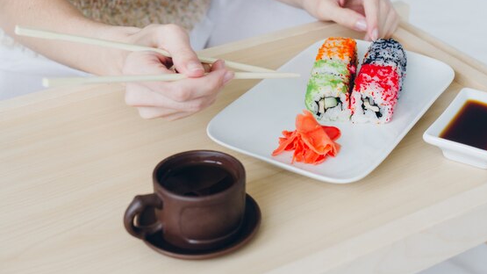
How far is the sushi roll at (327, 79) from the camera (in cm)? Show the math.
Endpoints: (337, 37), (325, 121)
True span ≈ 12.5 cm
Span in the image = √((337 - 325)² + (121 - 37)²) = 85 px
Focal length ≈ 650 px
Distance from the camera = focal length · true span / span in the image = 650 · 12.5 / 85 = 95.6 cm
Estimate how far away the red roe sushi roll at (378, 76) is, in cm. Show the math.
Endpoints: (389, 38), (368, 123)
True span ≈ 12.6 cm
Span in the image = √((389 - 368)² + (123 - 38)²) = 88 px
Distance from the camera = focal length · true span / span in the image = 650 · 12.6 / 88 = 93.1 cm
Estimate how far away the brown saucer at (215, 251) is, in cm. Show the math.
Endpoints: (150, 247), (258, 204)
True span ≈ 12.5 cm
Span in the image = √((258 - 150)² + (247 - 204)²) = 116 px
Distance from the camera = focal length · true span / span in the image = 650 · 12.5 / 116 = 70.0 cm
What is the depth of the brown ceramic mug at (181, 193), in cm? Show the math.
Endpoints: (124, 212), (244, 212)
True span ≈ 12.9 cm
Span in the image = 244 - 124 = 120 px
Distance from the camera = focal length · true span / span in the image = 650 · 12.9 / 120 = 69.9 cm
